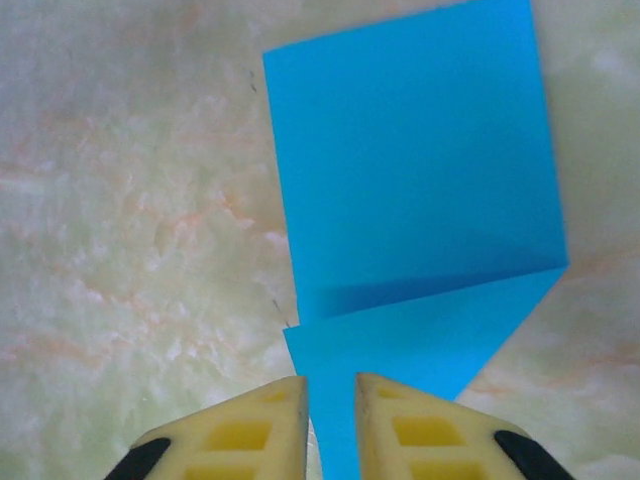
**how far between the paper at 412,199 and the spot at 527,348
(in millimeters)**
66 mm

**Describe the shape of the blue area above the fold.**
Roughly square

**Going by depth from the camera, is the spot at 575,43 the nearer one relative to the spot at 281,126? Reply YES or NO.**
YES

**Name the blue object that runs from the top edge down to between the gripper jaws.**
A folded sheet of paper

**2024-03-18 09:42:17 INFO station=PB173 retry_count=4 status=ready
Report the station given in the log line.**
The station in the log line is PB173.

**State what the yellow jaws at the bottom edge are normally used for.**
Gripping and holding objects

